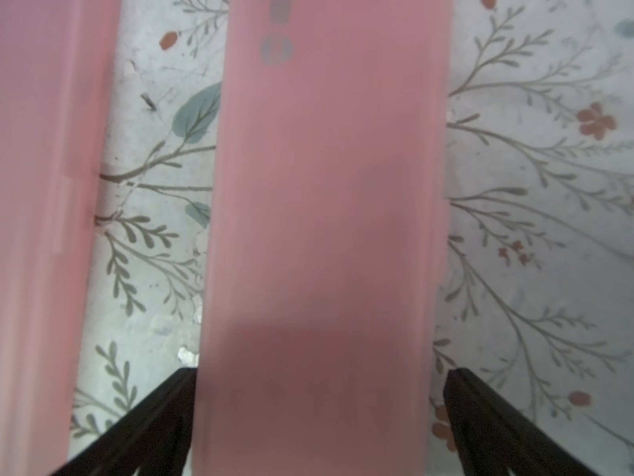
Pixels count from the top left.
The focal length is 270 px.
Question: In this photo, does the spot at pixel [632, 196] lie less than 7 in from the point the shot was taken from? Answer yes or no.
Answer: yes

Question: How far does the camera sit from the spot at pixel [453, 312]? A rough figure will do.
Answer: Maybe 4 in.

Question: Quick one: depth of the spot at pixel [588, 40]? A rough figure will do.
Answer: Depth: 4 in.

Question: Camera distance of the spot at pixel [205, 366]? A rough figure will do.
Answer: I'd estimate 4 in.

